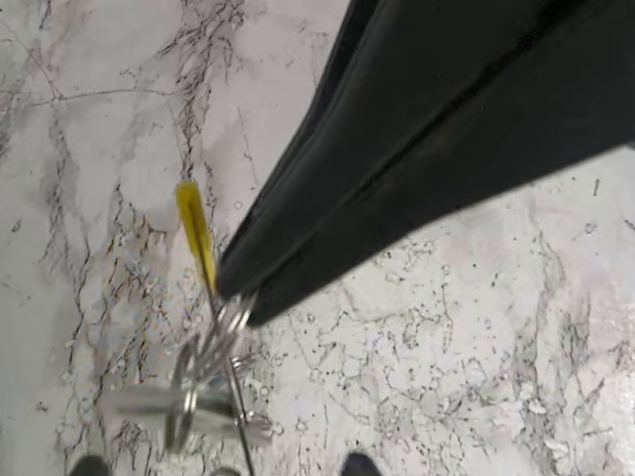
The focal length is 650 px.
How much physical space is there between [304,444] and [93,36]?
0.324 metres

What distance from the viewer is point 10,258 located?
1.383 ft

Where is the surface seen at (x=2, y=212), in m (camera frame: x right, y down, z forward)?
(-0.221, -0.016, 0.433)

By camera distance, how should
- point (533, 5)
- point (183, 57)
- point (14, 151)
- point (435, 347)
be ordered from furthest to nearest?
point (183, 57), point (14, 151), point (435, 347), point (533, 5)

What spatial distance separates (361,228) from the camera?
0.100 m

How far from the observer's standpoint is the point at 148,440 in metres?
0.383

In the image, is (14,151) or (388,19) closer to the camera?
(388,19)

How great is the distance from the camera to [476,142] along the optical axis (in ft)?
0.299

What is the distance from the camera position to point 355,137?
9.4 centimetres

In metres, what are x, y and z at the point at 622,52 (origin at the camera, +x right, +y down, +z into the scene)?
(0.036, -0.022, 0.083)

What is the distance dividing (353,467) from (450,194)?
0.124ft

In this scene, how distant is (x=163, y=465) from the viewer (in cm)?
37.9

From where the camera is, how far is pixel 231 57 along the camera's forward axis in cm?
48.2

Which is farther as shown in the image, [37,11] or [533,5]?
[37,11]

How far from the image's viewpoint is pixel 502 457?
384mm

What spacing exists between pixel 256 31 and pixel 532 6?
432 mm
